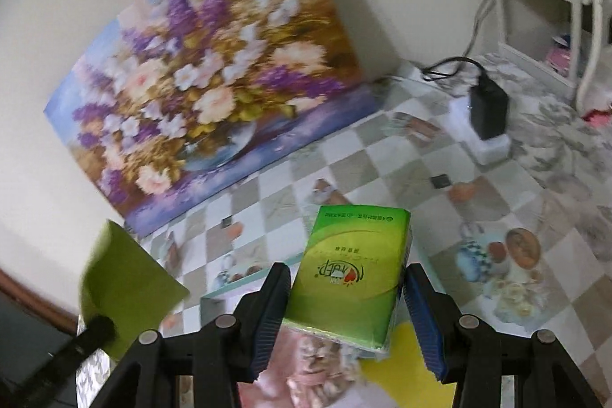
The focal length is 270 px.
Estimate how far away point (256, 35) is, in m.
0.354
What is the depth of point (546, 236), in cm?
25.1
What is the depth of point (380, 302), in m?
0.096
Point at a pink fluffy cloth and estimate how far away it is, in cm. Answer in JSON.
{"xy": [305, 376], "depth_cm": 22.6}
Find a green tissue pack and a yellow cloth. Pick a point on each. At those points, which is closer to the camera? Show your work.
Green tissue pack: pixel (344, 290), depth ≈ 9.9 cm
Yellow cloth: pixel (424, 400), depth ≈ 18.4 cm
Depths: 9.9 < 18.4
Closer: green tissue pack
